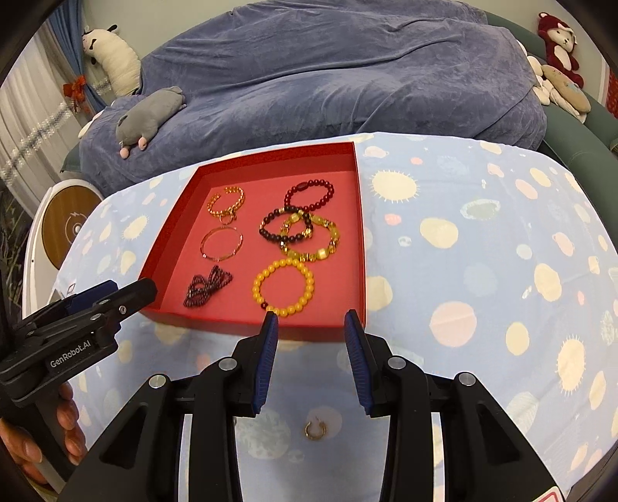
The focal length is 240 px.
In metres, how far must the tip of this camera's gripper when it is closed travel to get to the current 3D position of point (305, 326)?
0.037

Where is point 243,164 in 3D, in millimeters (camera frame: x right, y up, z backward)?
(-100, 141, -325)

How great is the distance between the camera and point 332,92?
665mm

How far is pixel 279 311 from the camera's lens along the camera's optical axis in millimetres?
222

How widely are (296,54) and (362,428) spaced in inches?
50.01

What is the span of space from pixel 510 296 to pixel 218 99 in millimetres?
1262

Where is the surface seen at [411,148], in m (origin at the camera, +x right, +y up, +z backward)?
(0.165, 0.183, -0.339)

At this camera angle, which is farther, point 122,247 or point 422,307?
point 122,247

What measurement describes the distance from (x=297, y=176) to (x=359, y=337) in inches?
11.37

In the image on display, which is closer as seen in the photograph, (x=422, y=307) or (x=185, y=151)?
(x=422, y=307)

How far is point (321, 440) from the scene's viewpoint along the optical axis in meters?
0.155

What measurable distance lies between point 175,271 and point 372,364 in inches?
11.21

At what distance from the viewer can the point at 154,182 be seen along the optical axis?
0.447 metres

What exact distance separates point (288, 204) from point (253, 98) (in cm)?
72.9

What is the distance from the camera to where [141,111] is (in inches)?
28.45

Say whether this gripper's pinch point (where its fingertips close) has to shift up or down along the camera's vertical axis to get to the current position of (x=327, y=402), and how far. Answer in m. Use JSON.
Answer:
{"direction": "down", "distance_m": 0.081}

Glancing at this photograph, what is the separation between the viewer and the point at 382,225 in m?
0.260

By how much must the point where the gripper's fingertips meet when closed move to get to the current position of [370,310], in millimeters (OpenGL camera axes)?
(54, -10, -81)

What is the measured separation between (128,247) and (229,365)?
0.394 meters

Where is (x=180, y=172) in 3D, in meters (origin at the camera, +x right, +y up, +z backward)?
(-0.278, 0.189, -0.436)

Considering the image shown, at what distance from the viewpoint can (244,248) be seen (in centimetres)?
27.9

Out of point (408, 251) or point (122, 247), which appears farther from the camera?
point (122, 247)

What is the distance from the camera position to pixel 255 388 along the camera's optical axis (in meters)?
0.071

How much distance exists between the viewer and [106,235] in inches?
15.02

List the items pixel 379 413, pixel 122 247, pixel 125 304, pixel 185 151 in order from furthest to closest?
pixel 185 151 > pixel 122 247 > pixel 125 304 > pixel 379 413

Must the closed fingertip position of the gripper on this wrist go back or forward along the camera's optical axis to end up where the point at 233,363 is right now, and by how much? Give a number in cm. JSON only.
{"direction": "back", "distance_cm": 5.3}

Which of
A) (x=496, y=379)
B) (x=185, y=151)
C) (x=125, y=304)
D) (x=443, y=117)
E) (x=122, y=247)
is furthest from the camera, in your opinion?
(x=185, y=151)
